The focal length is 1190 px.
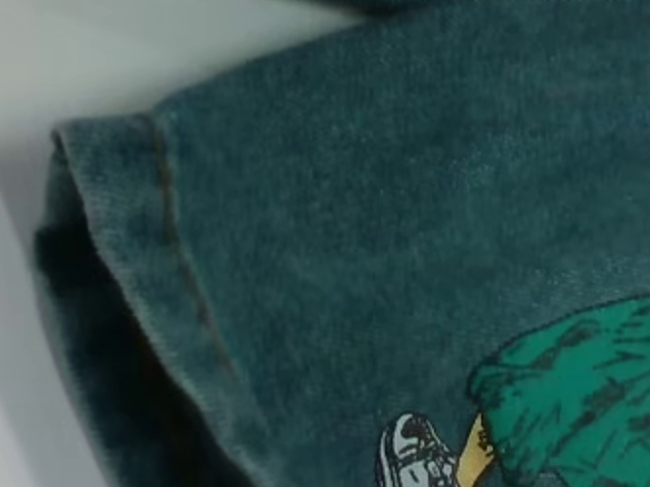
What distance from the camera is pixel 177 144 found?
210mm

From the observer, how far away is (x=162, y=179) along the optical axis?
0.206 m

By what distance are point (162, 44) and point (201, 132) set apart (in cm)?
2.0

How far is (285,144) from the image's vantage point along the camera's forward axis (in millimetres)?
223

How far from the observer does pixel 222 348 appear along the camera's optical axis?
0.668 feet

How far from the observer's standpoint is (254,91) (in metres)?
0.222

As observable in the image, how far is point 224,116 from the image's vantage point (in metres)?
0.217

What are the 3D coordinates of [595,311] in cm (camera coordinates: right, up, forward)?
(5.7, -1.4, 24.9)

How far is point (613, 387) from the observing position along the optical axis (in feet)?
0.808

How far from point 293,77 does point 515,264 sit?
59 millimetres

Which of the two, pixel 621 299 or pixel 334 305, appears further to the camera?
pixel 621 299

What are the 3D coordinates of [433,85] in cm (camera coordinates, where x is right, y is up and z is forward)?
(2.2, 3.2, 24.5)

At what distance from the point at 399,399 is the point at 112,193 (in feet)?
0.211

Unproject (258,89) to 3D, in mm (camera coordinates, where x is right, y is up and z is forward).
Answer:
(-12, 29, 223)

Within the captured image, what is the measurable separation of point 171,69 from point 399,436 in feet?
0.259

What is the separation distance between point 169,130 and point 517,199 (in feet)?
0.255

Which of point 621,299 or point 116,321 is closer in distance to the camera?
point 116,321

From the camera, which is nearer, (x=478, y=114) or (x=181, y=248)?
(x=181, y=248)

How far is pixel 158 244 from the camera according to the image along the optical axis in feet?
0.662

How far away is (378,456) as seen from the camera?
21.2cm
